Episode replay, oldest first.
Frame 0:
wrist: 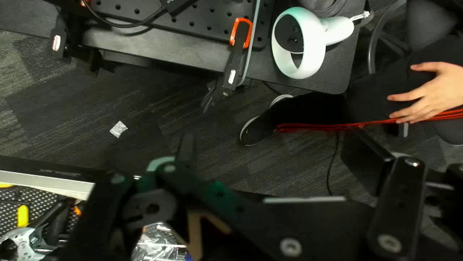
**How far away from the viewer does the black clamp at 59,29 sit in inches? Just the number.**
15.9

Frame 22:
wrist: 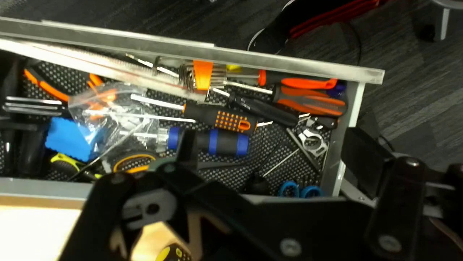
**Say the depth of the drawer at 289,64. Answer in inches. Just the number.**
13.6

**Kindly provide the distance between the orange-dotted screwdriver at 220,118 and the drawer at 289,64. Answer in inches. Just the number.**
4.6

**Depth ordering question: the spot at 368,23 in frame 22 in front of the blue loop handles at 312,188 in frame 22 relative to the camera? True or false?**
false

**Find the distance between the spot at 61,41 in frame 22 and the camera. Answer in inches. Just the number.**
13.2

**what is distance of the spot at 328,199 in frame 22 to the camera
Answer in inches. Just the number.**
3.9

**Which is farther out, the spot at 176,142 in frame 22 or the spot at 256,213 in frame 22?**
spot at 176,142 in frame 22

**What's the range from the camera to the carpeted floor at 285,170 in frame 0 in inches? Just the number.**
52.9

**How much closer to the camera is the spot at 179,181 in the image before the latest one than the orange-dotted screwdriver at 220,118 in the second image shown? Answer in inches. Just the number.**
10.6

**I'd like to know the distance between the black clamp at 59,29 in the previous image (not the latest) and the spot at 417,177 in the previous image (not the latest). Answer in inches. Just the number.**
19.0

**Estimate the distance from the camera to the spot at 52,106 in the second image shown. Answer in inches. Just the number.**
13.8

